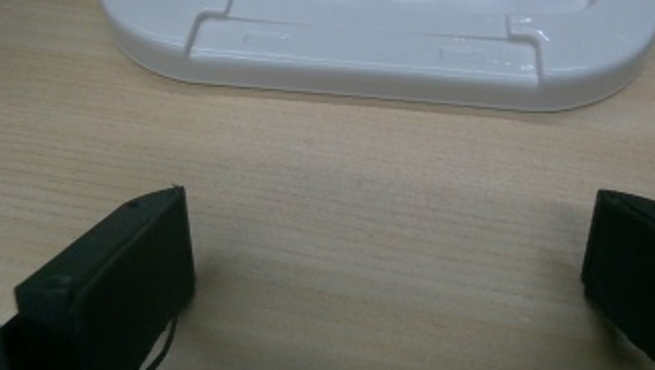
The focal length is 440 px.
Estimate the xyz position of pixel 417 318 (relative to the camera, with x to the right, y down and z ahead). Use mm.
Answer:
(20, 30, 98)

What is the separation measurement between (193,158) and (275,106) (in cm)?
2.7

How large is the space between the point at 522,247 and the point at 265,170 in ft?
0.221

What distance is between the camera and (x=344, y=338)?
9.7 cm

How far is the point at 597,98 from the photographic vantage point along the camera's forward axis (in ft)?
0.389

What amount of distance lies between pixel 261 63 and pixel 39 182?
6.7cm

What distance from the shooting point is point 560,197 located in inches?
4.30

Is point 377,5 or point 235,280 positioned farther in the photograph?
point 377,5

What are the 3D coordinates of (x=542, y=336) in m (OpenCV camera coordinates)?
(0.047, 0.033, 0.094)

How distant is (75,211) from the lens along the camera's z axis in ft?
0.375

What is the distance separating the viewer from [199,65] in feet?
0.407

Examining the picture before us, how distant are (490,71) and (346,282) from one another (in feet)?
0.217

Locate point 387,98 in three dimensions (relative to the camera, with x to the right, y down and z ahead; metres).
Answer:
(0.017, -0.025, 0.124)

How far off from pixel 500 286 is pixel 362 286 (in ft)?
0.104

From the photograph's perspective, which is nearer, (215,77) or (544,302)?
(544,302)

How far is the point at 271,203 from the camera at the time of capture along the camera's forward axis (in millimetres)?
113

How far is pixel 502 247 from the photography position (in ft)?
0.342

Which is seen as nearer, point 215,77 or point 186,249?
point 186,249

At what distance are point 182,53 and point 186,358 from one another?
0.257 feet

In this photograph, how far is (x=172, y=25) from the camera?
124mm

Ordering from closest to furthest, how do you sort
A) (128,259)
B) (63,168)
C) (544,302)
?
(128,259) → (544,302) → (63,168)

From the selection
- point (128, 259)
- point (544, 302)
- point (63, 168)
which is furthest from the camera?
point (63, 168)

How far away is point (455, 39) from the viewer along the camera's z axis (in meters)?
0.119
